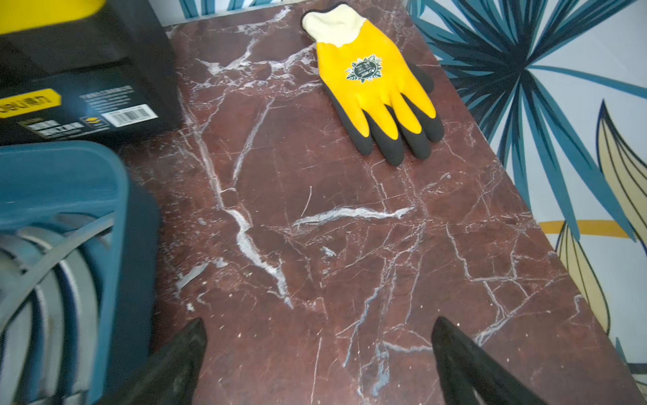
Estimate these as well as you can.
Q1. How big is the sideways gap from the hand to the yellow work glove near (x=382, y=104), and which way in metres?
A1. right 0.07 metres

Q2. The yellow work glove near (x=382, y=104) — how far ahead of the fingertips along the approach axis in metres?
A2. 0.22 metres

Q3. From the gripper's perspective, how far above or below its aim is the yellow work glove near (x=382, y=104) in metres?
A3. up 0.06 metres

